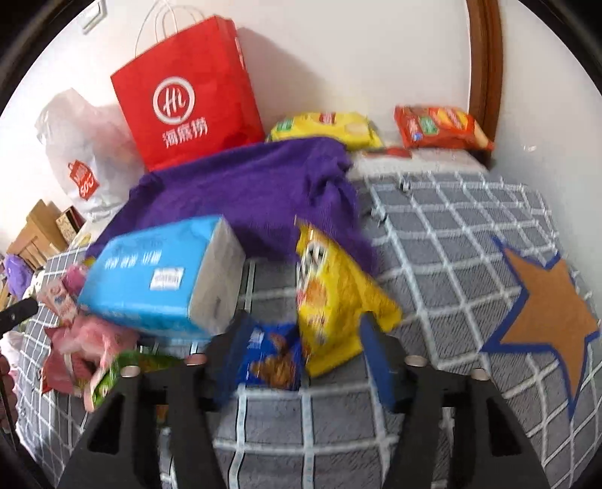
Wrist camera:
What's the depth to the blue cookie packet at (x=272, y=355)? Reply in plain English. Answer: 134 mm or so.
If I'm looking through this camera, how far away is pixel (x=427, y=328)? Reply in plain English. Answer: That's 137 mm.
Distance from camera: which is greater, the blue tissue pack at (x=158, y=274) or pixel (x=375, y=122)? Reply in plain English. Answer: Pixel (x=375, y=122) is more distant.
Pixel (x=379, y=189) and pixel (x=363, y=119): which of them is farther from the lens? Reply in plain English. Answer: I'd go with pixel (x=363, y=119).
When you look at this photo, can you tell me which of the two, pixel (x=265, y=235) or pixel (x=221, y=94), is positioned farther away from the camera that took it? Reply in plain English. Answer: Pixel (x=221, y=94), it's more distant.
distance camera pixel (x=145, y=94)
Reply in plain English. Answer: The camera is 249 mm from pixel (x=145, y=94).
how far away is the blue tissue pack at (x=158, y=274) from the blue cookie packet at (x=272, y=355)
Reply in plain English. Answer: Roughly 93 mm.
